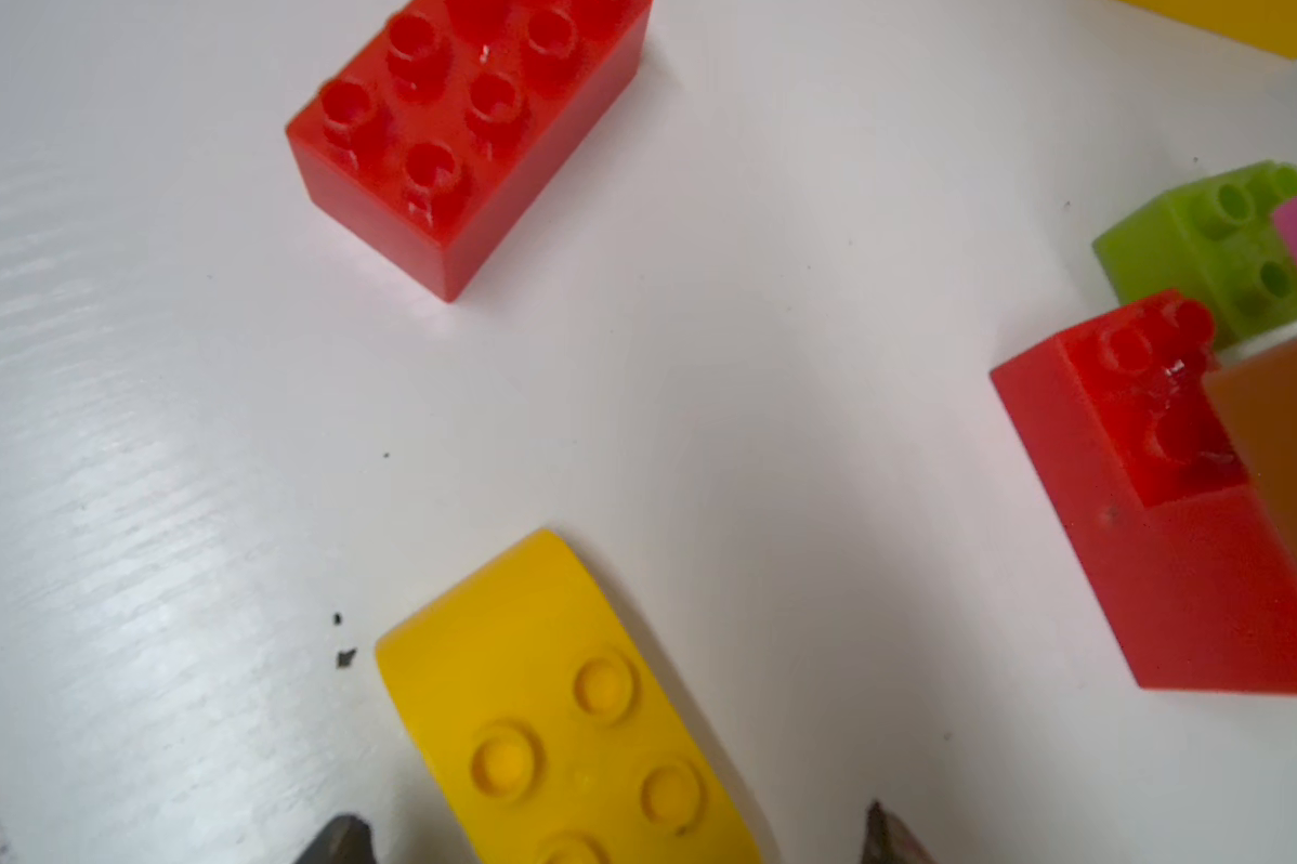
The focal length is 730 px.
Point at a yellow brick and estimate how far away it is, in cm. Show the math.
Position in the image: (610, 836)
Opposite edges: (472, 844), (677, 717)
Size in pixels = sqrt((677 - 472)**2 + (844 - 717)**2) = 241 px
Physical size ~ 3.2 cm
Distance = focal length * physical size / size in pixels = 730 * 3.2 / 241 = 9.7 cm
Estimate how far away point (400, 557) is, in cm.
12.0
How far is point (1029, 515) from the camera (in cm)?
14.5
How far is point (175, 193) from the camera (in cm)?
12.8
